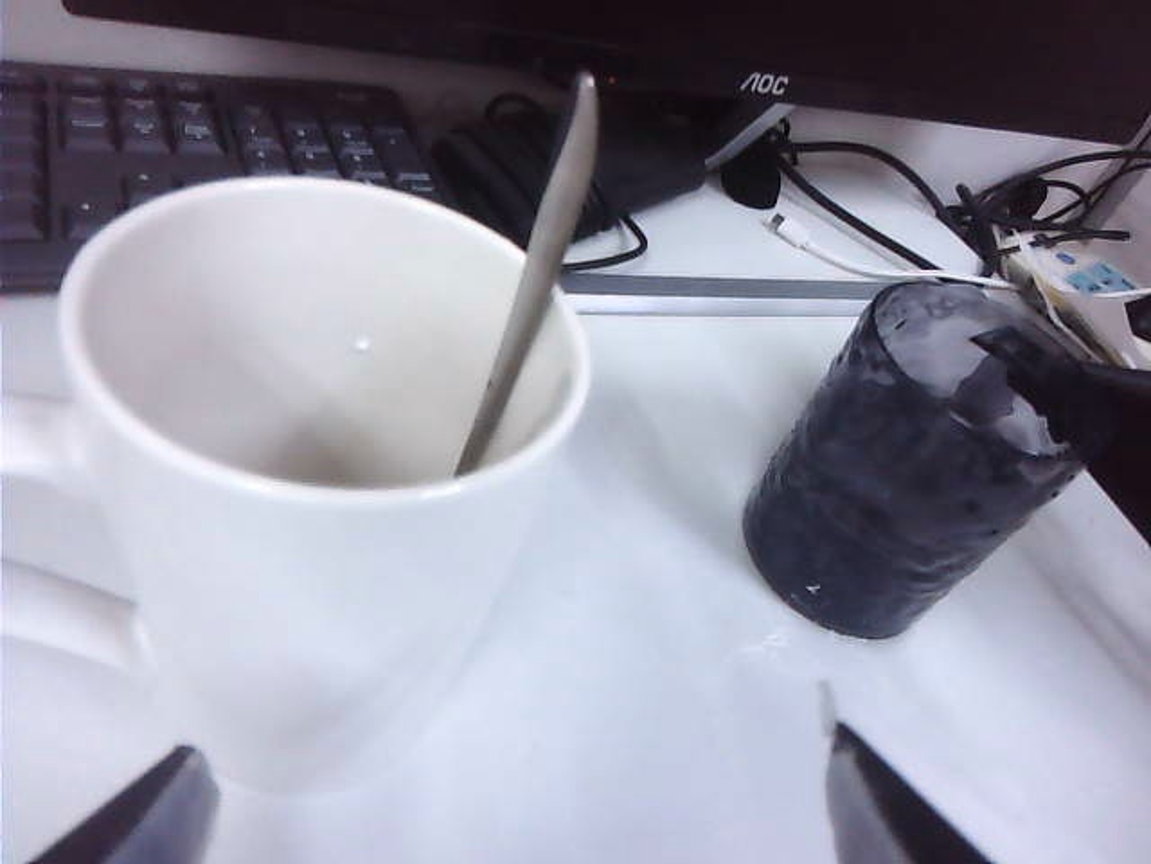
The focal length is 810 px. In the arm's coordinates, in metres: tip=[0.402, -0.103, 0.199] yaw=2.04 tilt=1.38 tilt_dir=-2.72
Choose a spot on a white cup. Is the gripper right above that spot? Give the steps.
White cup: at (281, 341)
Going straight down, the gripper lands: below the picture
Error right in the picture ~ -0.055 m
Error up in the picture ~ 0.101 m
Picture right, in the arm's axes = (cos(yaw), sin(yaw)) = (cos(2.04), sin(2.04)) = (-0.452, 0.892)
Picture up, in the arm's axes = (-sin(yaw), cos(yaw)) = (-0.892, -0.452)
Move = error right * picture right + error up * picture up = -0.055 * (-0.452, 0.892) + 0.101 * (-0.892, -0.452) = (-0.065, -0.095) m
Goal = tip + move = (0.402, -0.103) + (-0.065, -0.095) = (0.337, -0.198) m
Length of the move = sqrt((-0.065)**2 + (-0.095)**2) = 0.115 m
Lined up (within 0.02 m)? 0.115 >= 0.02, so no
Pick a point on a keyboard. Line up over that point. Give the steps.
Keyboard: at (98, 143)
Going straight down, the gripper lands: below the picture
Error right in the picture ~ -0.169 m
Error up in the picture ~ 0.258 m
Picture right, in the arm's axes = (cos(yaw), sin(yaw)) = (cos(2.04), sin(2.04)) = (-0.452, 0.892)
Picture up, in the arm's axes = (-sin(yaw), cos(yaw)) = (-0.892, -0.452)
Move = error right * picture right + error up * picture up = -0.169 * (-0.452, 0.892) + 0.258 * (-0.892, -0.452) = (-0.154, -0.267) m
Goal = tip + move = (0.402, -0.103) + (-0.154, -0.267) = (0.248, -0.370) m
Length of the move = sqrt((-0.154)**2 + (-0.267)**2) = 0.308 m
Lined up before the move (within 0.02 m)? 0.308 >= 0.02, so no
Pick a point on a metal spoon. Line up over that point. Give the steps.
Metal spoon: at (569, 180)
Going straight down, the gripper lands: below the picture
Error right in the picture ~ -0.005 m
Error up in the picture ~ 0.085 m
Picture right, in the arm's axes = (cos(yaw), sin(yaw)) = (cos(2.04), sin(2.04)) = (-0.452, 0.892)
Picture up, in the arm's axes = (-sin(yaw), cos(yaw)) = (-0.892, -0.452)
Move = error right * picture right + error up * picture up = -0.005 * (-0.452, 0.892) + 0.085 * (-0.892, -0.452) = (-0.074, -0.043) m
Goal = tip + move = (0.402, -0.103) + (-0.074, -0.043) = (0.328, -0.146) m
Length of the move = sqrt((-0.074)**2 + (-0.043)**2) = 0.086 m
Lined up before the move (within 0.02 m)? 0.086 >= 0.02, so no
